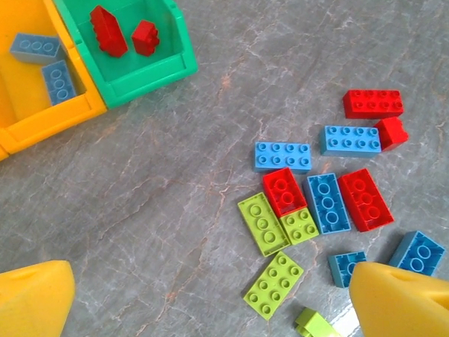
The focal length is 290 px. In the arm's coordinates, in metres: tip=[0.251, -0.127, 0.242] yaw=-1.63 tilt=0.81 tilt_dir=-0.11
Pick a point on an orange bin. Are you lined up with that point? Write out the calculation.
Orange bin: at (18, 129)
Where the gripper would land, going straight down: (205, 275)
Gap right in the picture ~ -0.205 m
Gap up in the picture ~ 0.152 m
Picture right, in the arm's axes = (cos(yaw), sin(yaw)) = (cos(-1.63), sin(-1.63)) = (-0.059, -0.998)
Picture up, in the arm's axes = (-sin(yaw), cos(yaw)) = (0.998, -0.059)
Move = gap right * picture right + gap up * picture up = -0.205 * (-0.059, -0.998) + 0.152 * (0.998, -0.059) = (0.164, 0.196) m
Goal = tip + move = (0.251, -0.127) + (0.164, 0.196) = (0.415, 0.069) m
Length of the move = sqrt(0.164**2 + 0.196**2) = 0.256 m
Lined up (within 0.02 m)? 0.256 >= 0.02, so no
